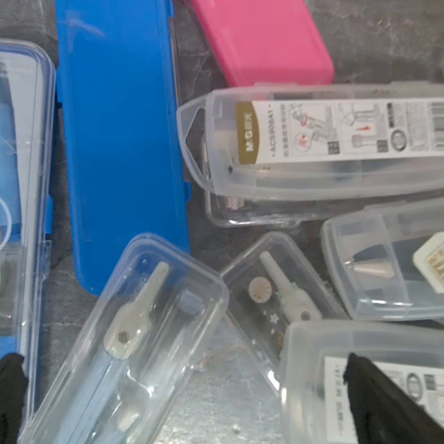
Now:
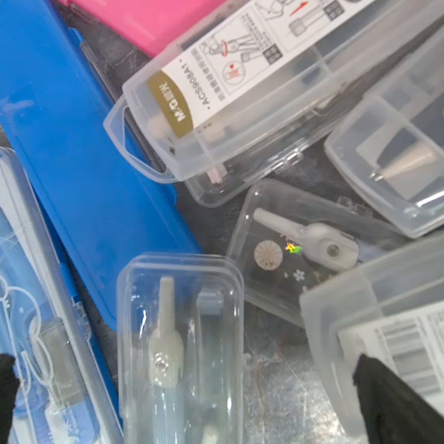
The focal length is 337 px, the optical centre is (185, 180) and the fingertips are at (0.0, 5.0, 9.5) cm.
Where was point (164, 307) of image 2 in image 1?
[150, 288]
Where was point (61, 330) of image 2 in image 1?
[22, 260]
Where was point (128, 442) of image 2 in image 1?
[51, 392]
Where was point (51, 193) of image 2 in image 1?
[80, 131]
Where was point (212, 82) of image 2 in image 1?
[284, 138]
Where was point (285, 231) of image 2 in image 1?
[278, 280]
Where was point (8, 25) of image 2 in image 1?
out of view
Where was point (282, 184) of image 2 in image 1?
[292, 244]
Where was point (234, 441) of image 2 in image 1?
[155, 423]
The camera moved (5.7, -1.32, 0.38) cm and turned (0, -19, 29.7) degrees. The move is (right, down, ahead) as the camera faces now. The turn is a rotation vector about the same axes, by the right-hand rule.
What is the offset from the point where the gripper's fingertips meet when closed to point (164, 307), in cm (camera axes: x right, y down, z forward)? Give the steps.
In image 1: (150, 288)
Lens distortion: small
Without the rotation = (150, 288) rotated by (0, 19, -29.7) degrees = (320, 267)
Disparity in x = 320 - 164 = 156 px
Pixels from centre = 320 - 185 = 135 px
Depth = (focal length · move right - pixels from centre · move ahead) / disparity = (337 · 5.7 - 135 · 0.38) / 156 = (1920.9 - 51.3) / 156 = 1869.6 / 156 = 12.0 cm
Right of the camera ≈ -0.8 cm
Down from the camera ≈ 4.3 cm
Offset = (right, down, depth) - fingertips = (-0.8, 4.3, 12.0) - (0.0, 5.0, 9.5) = (-0.8, -0.7, 2.5) cm
If I closed now, would that point be between the fingertips? no
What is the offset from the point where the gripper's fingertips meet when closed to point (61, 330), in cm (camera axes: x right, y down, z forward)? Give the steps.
In image 1: (22, 260)
Lens distortion: small
Without the rotation = (22, 260) rotated by (0, 19, -29.7) degrees = (195, 292)
Disparity in x = 195 - 61 = 134 px
Pixels from centre = 195 - 185 = 10 px
Depth = (focal length · move right - pixels from centre · move ahead) / disparity = (337 · 5.7 - 10 · 0.38) / 134 = (1920.9 - 3.8) / 134 = 1917.1 / 134 = 14.3 cm
Right of the camera ≈ -5.3 cm
Down from the camera ≈ 6.0 cm
Offset = (right, down, depth) - fingertips = (-5.3, 6.0, 14.3) - (0.0, 5.0, 9.5) = (-5.3, 1.0, 4.8) cm
If I closed now, would that point be between the fingertips? no
